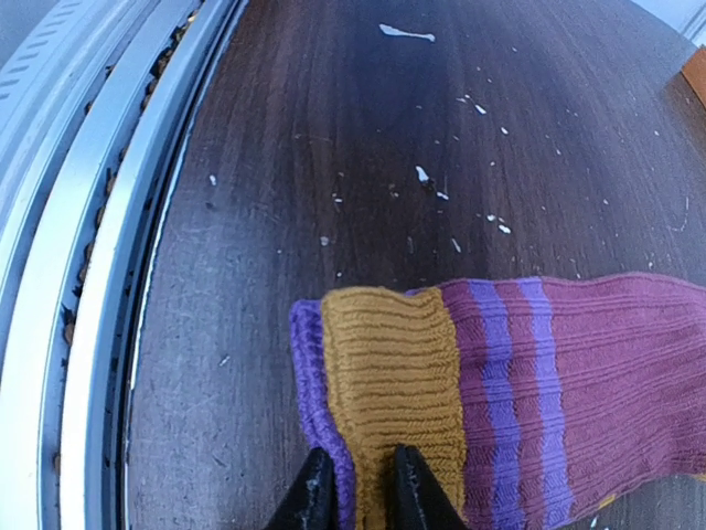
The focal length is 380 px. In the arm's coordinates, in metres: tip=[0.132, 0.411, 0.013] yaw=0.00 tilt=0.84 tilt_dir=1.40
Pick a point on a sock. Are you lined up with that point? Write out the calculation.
Sock: pixel (545, 394)
Going straight down, the gripper lands at: (364, 464)
Gap right in the image ≈ 0.059 m
Gap up in the image ≈ 0.016 m
Image right, in the arm's axes = (cos(yaw), sin(yaw)) = (cos(0.00), sin(0.00)) = (1.000, 0.000)
Image up, in the arm's axes = (-sin(yaw), cos(yaw)) = (0.000, 1.000)
Move = gap right × image right + gap up × image up = 0.059 × (1.000, 0.000) + 0.016 × (0.000, 1.000) = (0.059, 0.016) m
Target = tip + move = (0.132, 0.411) + (0.059, 0.016) = (0.191, 0.427) m
Distance to move = √(0.059² + 0.016²) = 0.061 m
Lined up (within 0.02 m)? 0.061 ≥ 0.02, so no
